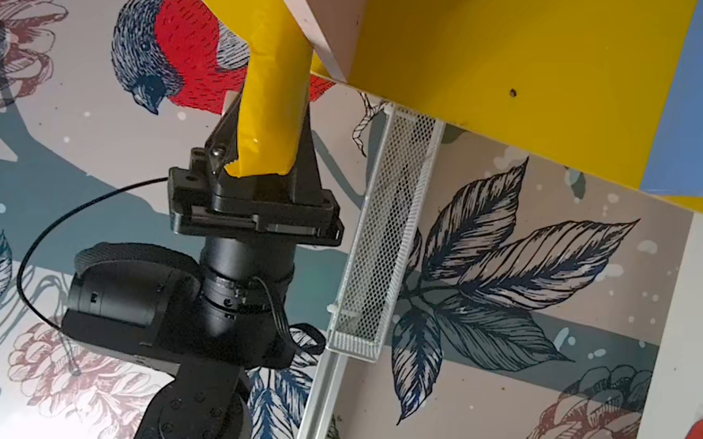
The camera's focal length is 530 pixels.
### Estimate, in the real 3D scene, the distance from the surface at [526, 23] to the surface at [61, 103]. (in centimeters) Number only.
49

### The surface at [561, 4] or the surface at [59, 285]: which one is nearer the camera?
surface at [561, 4]

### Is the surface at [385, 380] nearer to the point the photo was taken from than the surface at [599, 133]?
no

